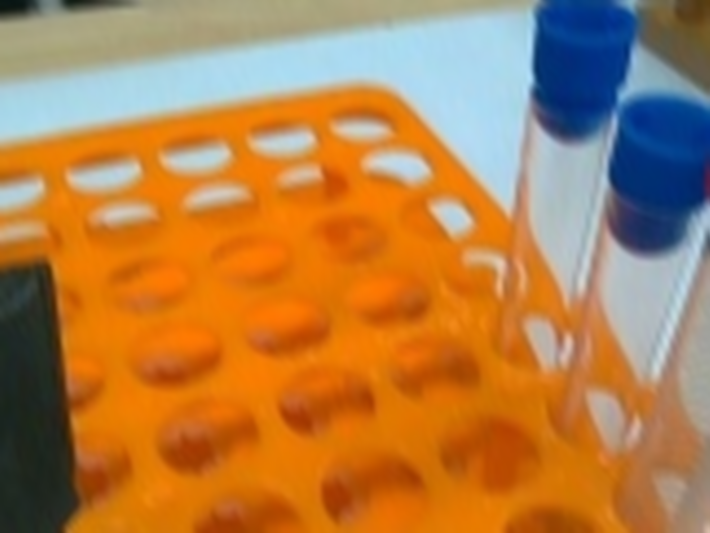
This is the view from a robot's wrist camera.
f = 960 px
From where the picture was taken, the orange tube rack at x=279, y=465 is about 168 millimeters away.
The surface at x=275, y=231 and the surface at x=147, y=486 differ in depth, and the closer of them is the surface at x=147, y=486.
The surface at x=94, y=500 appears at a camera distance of 172 millimeters.
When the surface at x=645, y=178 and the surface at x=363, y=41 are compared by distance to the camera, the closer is the surface at x=645, y=178.
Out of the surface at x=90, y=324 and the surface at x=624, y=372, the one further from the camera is the surface at x=90, y=324.
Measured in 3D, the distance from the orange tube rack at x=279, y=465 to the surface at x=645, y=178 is 80 millimeters.
